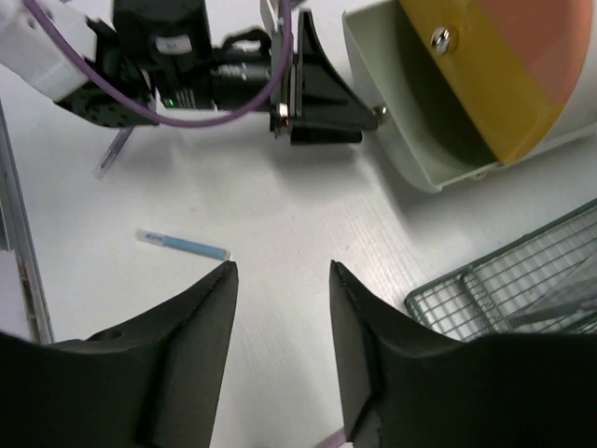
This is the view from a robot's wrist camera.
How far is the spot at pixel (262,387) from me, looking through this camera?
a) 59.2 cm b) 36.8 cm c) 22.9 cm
b) 36.8 cm

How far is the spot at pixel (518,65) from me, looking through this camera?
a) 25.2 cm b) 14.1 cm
a) 25.2 cm

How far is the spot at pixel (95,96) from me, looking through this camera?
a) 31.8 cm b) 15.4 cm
a) 31.8 cm

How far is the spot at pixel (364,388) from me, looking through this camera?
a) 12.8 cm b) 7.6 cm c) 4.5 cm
b) 7.6 cm

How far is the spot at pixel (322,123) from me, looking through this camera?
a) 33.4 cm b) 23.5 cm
a) 33.4 cm

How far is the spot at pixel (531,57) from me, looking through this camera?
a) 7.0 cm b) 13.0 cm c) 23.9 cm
c) 23.9 cm

